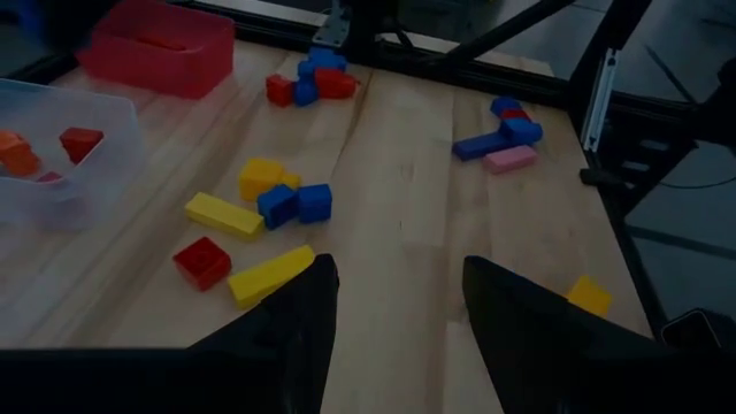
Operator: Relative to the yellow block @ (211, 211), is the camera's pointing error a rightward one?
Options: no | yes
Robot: yes
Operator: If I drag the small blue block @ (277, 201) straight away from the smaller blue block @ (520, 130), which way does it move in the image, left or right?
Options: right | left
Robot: left
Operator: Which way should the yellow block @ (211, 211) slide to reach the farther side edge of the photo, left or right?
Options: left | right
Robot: right
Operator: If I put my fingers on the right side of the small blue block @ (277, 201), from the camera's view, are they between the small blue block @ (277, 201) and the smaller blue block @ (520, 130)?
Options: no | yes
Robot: yes
